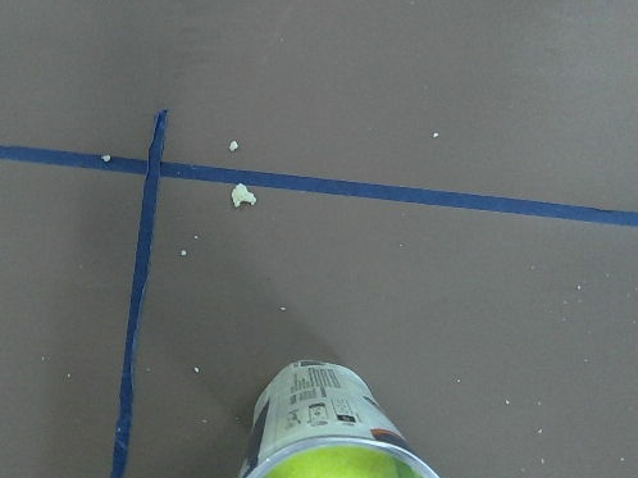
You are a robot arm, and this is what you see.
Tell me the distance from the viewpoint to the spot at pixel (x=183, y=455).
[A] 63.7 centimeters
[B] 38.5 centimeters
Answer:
B
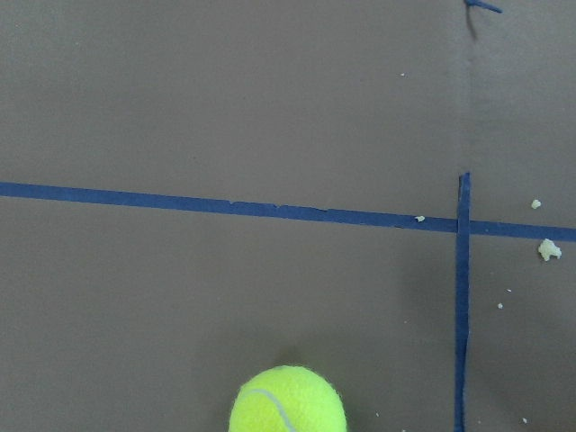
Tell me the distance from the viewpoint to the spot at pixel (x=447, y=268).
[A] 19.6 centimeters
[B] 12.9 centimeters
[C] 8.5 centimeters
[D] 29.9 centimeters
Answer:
D
